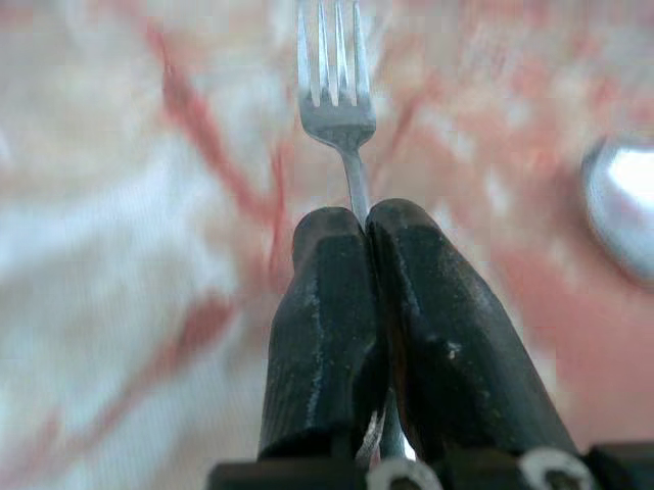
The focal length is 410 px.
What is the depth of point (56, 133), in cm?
19.7
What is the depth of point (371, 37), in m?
0.248
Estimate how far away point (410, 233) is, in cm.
7.3
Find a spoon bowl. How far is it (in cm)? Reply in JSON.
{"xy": [623, 204], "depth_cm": 12.5}
